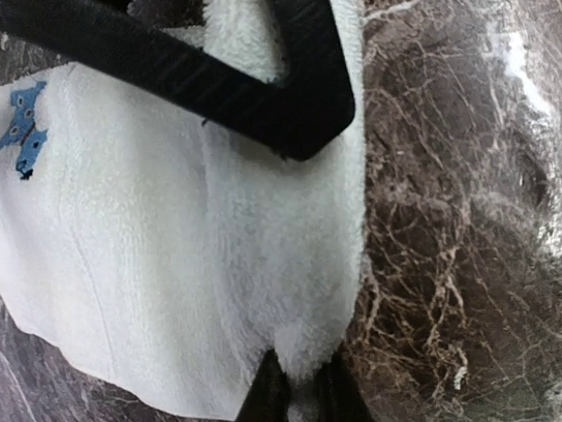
For the fingers to point straight at the white towel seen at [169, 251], how much horizontal and vertical travel is needed? Reply in plain English. -> Pointing the fingers straight at the white towel calls for a shift of 1.6 in left and 0.9 in up.
If the hand keeps moving straight where it points, how far until the fingertips are level with the white towel? Reply in plain English. -> Depth-wise, along the approach, the white towel lies in front of the fingers by 0.9 in.
